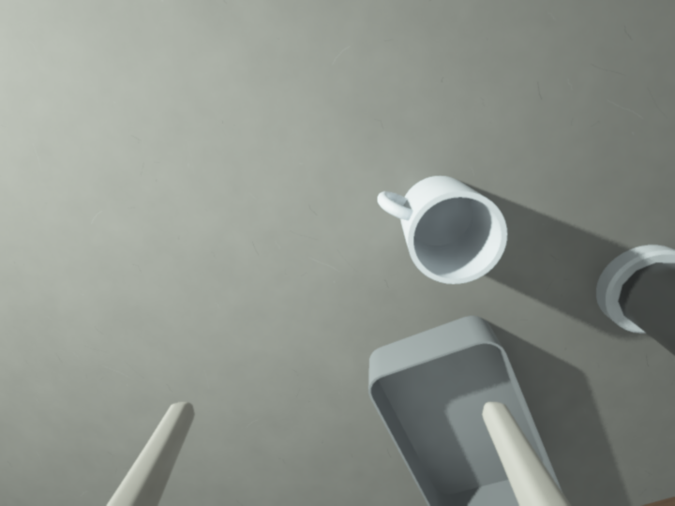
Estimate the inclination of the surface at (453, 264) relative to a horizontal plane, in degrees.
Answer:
90 deg
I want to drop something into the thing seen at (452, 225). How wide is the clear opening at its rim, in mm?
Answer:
67 mm
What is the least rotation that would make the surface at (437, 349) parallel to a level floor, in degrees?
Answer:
90 deg
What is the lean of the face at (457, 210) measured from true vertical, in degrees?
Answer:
90 deg
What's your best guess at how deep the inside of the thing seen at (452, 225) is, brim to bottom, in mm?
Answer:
90 mm
